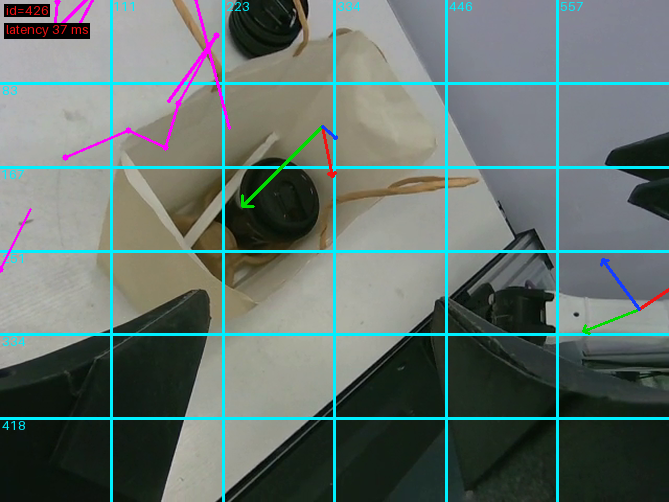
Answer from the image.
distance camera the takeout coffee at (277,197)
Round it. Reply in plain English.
The depth is 42 centimetres.
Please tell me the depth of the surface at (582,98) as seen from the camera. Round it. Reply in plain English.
The surface at (582,98) sits about 68 centimetres away.
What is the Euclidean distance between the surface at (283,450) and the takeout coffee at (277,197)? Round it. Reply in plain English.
About 30 centimetres, straight-line.
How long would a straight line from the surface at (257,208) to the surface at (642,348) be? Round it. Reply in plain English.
Approximately 52 centimetres.
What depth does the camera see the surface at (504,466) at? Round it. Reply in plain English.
I'd say 8 centimetres.
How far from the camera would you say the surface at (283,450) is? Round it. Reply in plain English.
I'd say 48 centimetres.
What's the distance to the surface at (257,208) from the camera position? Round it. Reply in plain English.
Depth: 41 centimetres.
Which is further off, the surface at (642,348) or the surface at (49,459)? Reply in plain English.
The surface at (642,348) is further.
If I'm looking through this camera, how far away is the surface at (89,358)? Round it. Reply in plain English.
Looks like 8 centimetres.
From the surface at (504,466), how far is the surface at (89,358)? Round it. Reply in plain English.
Best guess: 9 centimetres.
